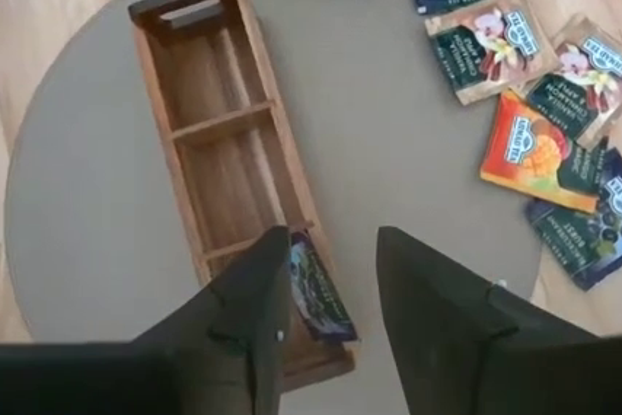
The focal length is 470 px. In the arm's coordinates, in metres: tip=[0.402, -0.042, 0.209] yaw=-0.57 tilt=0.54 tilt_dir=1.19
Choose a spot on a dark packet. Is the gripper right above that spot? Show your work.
Dark packet: pixel (311, 286)
Spot straight below the gripper: (344, 246)
Offset right in the picture ≈ -0.019 m
Offset up in the picture ≈ -0.023 m
Picture right, in the arm's axes = (cos(yaw), sin(yaw)) = (cos(-0.57), sin(-0.57)) = (0.842, -0.540)
Picture up, in the arm's axes = (-sin(yaw), cos(yaw)) = (0.540, 0.842)
Move = offset right × picture right + offset up × picture up = -0.019 × (0.842, -0.540) + (-0.023) × (0.540, 0.842) = (-0.028, -0.009) m
New position = tip + move = (0.402, -0.042) + (-0.028, -0.009) = (0.374, -0.051) m
Length of the move = √((-0.028)² + (-0.009)²) = 0.029 m
Lined up (within 0.02 m)? 0.029 ≥ 0.02, so no
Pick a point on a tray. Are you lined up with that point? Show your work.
Tray: pixel (225, 120)
Spot straight below the gripper: (344, 246)
Offset right in the picture ≈ -0.071 m
Offset up in the picture ≈ 0.074 m
Picture right, in the arm's axes = (cos(yaw), sin(yaw)) = (cos(-0.57), sin(-0.57)) = (0.842, -0.540)
Picture up, in the arm's axes = (-sin(yaw), cos(yaw)) = (0.540, 0.842)
Move = offset right × picture right + offset up × picture up = -0.071 × (0.842, -0.540) + 0.074 × (0.540, 0.842) = (-0.020, 0.101) m
New position = tip + move = (0.402, -0.042) + (-0.020, 0.101) = (0.382, 0.059) m
Length of the move = √((-0.020)² + 0.101²) = 0.103 m
Lined up (within 0.02 m)? 0.103 ≥ 0.02, so no
